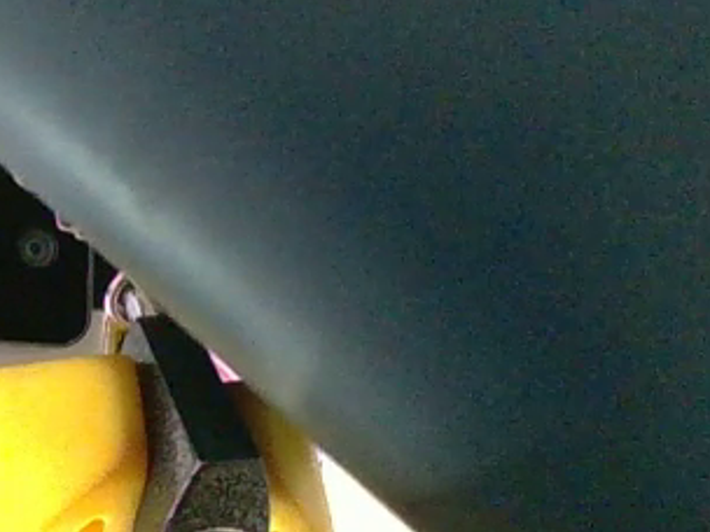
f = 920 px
range to the silvery shackle at pixel (211, 526) (mm)	100
depth reading for the surface at (120, 444) (mm)	102
distance to the surface at (15, 428) minus distance to the surface at (685, 225) (mm)	56
more distant of the surface at (71, 402) / the surface at (489, 82)	surface at (71, 402)
camera depth of the surface at (666, 194) (mm)	48
